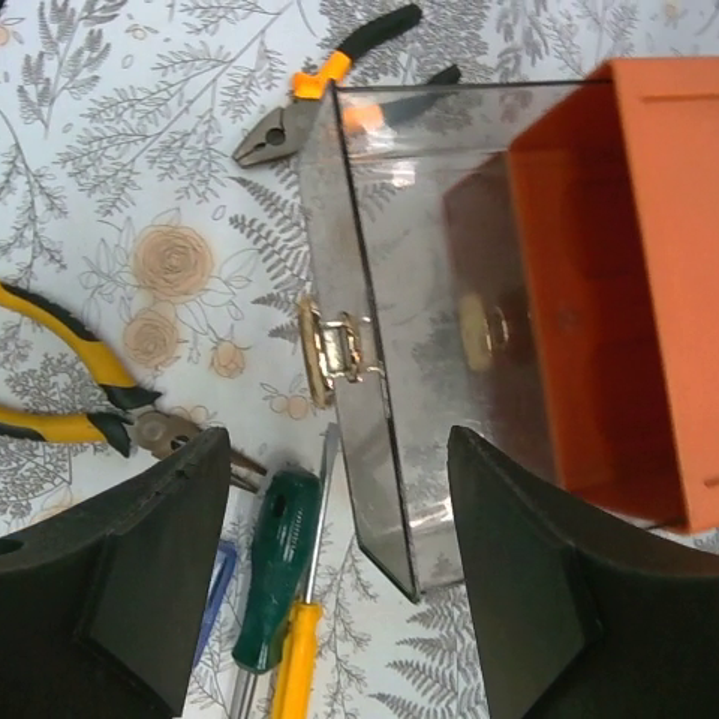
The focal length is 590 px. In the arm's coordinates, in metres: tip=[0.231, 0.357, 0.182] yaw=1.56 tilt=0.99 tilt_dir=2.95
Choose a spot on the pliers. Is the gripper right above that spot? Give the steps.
Pliers: pixel (141, 426)
Where the gripper would land: (259, 431)
Gap right in the picture ≈ -0.058 m
Gap up in the picture ≈ 0.003 m
Picture right, in the arm's axes = (cos(yaw), sin(yaw)) = (cos(1.56), sin(1.56)) = (0.011, 1.000)
Picture up, in the arm's axes = (-sin(yaw), cos(yaw)) = (-1.000, 0.011)
Move = gap right * picture right + gap up * picture up = -0.058 * (0.011, 1.000) + 0.003 * (-1.000, 0.011) = (-0.004, -0.058) m
New position = tip + move = (0.231, 0.357) + (-0.004, -0.058) = (0.227, 0.299) m
Length of the move = sqrt((-0.004)^2 + (-0.058)^2) = 0.058 m
Lined up (within 0.02 m)? 0.058 >= 0.02, so no
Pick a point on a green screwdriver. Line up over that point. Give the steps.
Green screwdriver: pixel (285, 535)
Where the gripper would land: (259, 431)
Gap right in the picture ≈ 0.010 m
Gap up in the picture ≈ -0.049 m
Picture right, in the arm's axes = (cos(yaw), sin(yaw)) = (cos(1.56), sin(1.56)) = (0.011, 1.000)
Picture up, in the arm's axes = (-sin(yaw), cos(yaw)) = (-1.000, 0.011)
Move = gap right * picture right + gap up * picture up = 0.010 * (0.011, 1.000) + (-0.049) * (-1.000, 0.011) = (0.049, 0.009) m
New position = tip + move = (0.231, 0.357) + (0.049, 0.009) = (0.280, 0.366) m
Length of the move = sqrt(0.049^2 + 0.009^2) = 0.050 m
Already lined up (within 0.02 m)? 0.050 >= 0.02, so no
